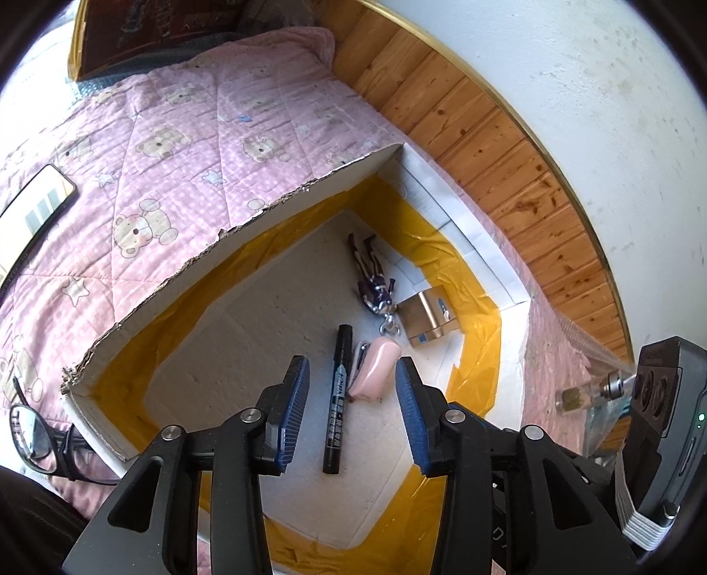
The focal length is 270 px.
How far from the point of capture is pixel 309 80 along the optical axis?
441mm

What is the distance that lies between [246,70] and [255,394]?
51.9 centimetres

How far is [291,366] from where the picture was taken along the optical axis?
0.110m

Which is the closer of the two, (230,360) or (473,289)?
(230,360)

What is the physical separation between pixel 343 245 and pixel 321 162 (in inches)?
5.52

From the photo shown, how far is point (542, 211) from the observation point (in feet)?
1.689

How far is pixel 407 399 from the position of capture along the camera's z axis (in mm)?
99

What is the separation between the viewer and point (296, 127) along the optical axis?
1.160 feet

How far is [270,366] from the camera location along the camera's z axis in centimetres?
21.0

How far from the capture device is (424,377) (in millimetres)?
294

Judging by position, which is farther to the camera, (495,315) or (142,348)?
(495,315)

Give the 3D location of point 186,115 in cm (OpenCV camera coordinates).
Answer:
(-21.6, -23.5, 25.5)

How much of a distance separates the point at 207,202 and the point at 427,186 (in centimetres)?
22.1

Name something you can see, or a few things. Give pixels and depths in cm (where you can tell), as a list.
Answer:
- gold box [426, 316]: 27.4 cm
- pink stapler [374, 369]: 22.2 cm
- white cardboard box [248, 230]: 11.7 cm
- black marker [337, 398]: 21.7 cm
- phone [35, 207]

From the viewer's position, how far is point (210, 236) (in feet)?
0.736

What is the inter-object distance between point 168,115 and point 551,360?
2.928 ft

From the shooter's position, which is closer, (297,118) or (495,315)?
(495,315)

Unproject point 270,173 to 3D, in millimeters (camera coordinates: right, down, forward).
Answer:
(-94, -142, 292)
